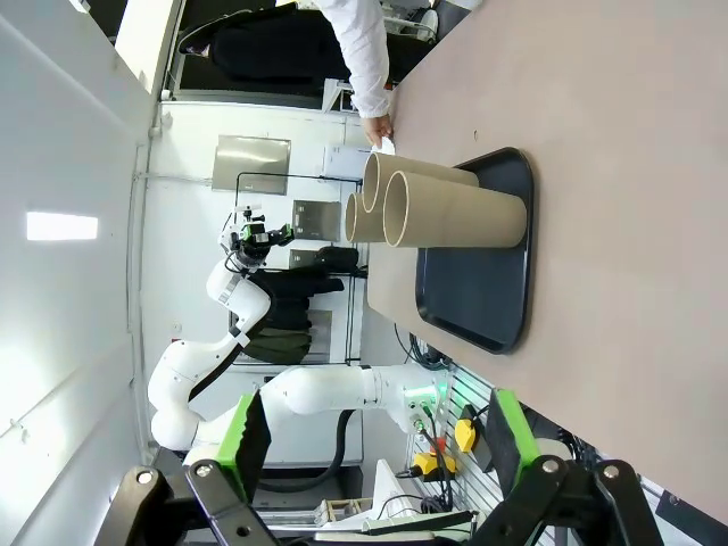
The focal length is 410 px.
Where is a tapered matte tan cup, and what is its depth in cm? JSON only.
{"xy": [430, 213], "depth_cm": 42.1}
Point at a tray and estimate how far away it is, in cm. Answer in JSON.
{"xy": [471, 290], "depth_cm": 59.7}
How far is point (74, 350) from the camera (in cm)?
245.4
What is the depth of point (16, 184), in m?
1.542
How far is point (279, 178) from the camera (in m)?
4.090
